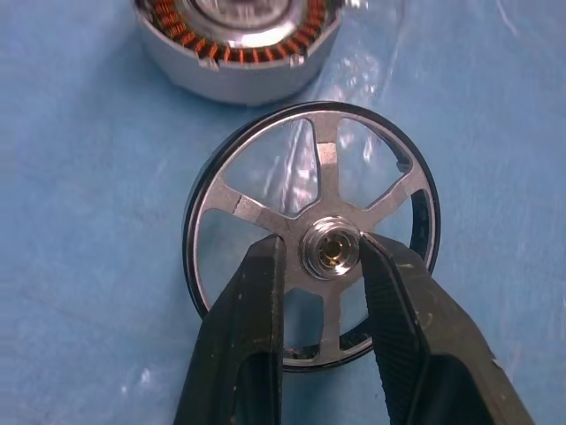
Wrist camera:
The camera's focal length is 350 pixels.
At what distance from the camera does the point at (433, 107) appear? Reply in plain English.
Maybe 172 mm.

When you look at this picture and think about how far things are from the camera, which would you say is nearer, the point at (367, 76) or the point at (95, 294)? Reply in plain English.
The point at (95, 294) is nearer.

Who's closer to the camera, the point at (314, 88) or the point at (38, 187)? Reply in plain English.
The point at (38, 187) is closest.

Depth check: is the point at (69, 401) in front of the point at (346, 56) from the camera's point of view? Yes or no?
Yes.

